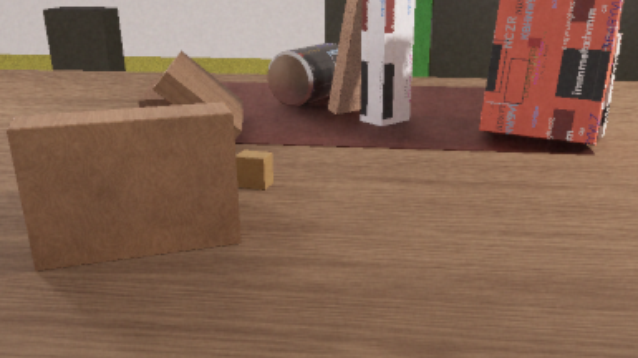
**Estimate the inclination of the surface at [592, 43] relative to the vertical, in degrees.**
16

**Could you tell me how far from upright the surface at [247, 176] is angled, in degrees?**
0

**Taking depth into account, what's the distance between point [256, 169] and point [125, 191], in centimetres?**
16

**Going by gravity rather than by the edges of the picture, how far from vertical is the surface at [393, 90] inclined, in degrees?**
0

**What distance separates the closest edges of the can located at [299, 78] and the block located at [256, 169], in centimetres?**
28

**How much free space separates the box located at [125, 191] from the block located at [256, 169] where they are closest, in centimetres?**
8

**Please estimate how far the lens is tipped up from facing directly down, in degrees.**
71

